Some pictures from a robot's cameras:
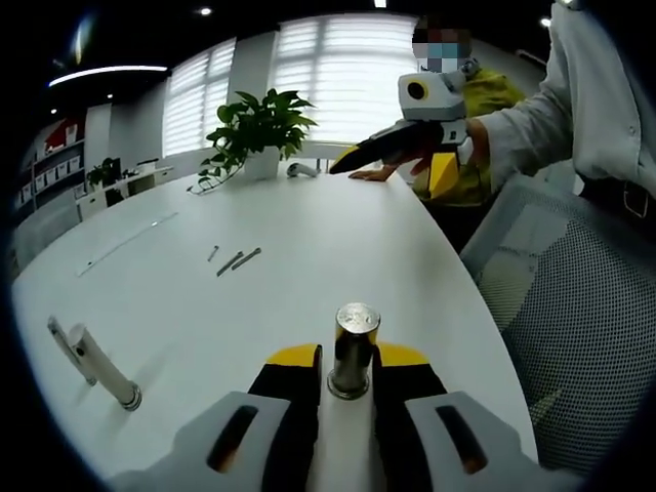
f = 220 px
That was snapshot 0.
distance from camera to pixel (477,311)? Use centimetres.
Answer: Looks like 18.7cm.
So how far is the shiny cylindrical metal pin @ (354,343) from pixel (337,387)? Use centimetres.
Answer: They're about 4.9cm apart.
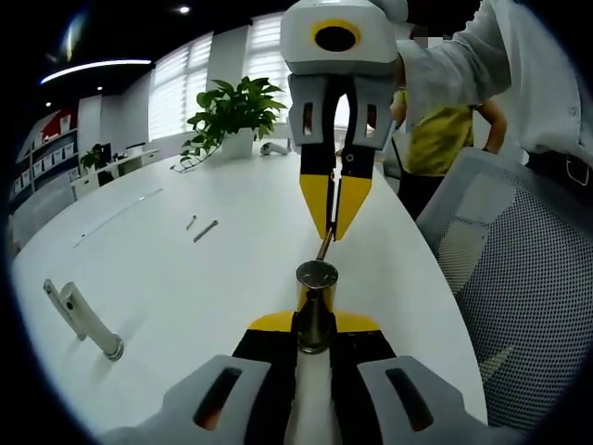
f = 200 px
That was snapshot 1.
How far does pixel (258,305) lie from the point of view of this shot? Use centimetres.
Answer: 14.2cm or so.
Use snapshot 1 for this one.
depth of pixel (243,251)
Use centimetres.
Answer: Roughly 20.3cm.
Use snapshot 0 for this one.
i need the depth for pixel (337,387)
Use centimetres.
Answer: About 11.2cm.
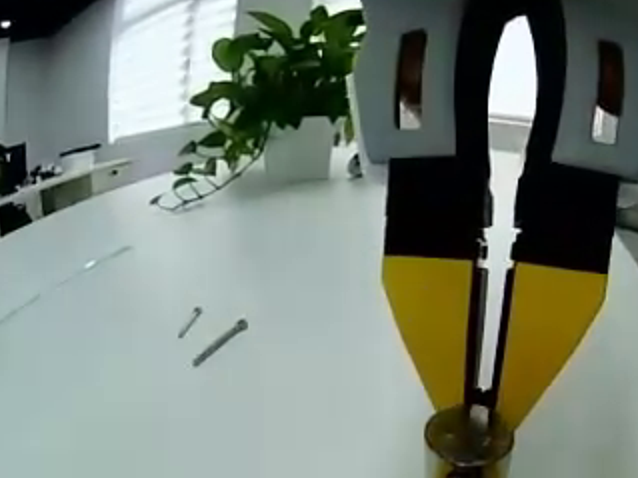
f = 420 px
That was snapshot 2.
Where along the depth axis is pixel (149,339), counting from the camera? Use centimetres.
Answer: Roughly 26.8cm.
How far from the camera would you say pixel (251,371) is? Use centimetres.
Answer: Around 22.1cm.
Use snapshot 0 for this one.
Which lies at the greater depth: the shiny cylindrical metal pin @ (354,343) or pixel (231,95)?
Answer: That would be pixel (231,95).
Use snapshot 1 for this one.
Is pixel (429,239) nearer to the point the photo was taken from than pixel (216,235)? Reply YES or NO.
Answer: NO
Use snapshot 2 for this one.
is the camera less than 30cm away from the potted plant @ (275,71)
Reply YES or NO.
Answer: NO
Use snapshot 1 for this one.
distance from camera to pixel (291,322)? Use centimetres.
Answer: 8.9cm or so.
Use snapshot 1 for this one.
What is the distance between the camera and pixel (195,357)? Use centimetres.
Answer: 9.2cm.
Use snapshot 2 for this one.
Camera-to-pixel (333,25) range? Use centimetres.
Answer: I'd say 74.8cm.
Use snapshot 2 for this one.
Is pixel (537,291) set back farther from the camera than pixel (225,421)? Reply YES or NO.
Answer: NO
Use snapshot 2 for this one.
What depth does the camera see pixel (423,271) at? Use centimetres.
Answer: The camera is 9.2cm from pixel (423,271).
